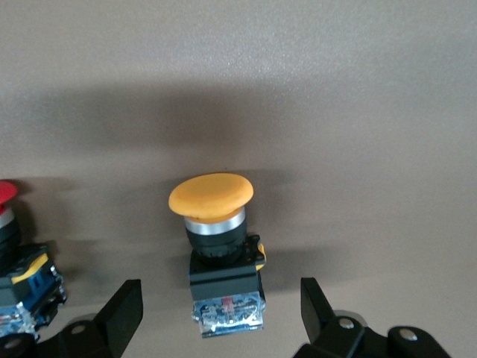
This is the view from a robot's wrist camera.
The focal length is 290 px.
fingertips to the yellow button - 4 centimeters
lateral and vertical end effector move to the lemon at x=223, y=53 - lemon not found
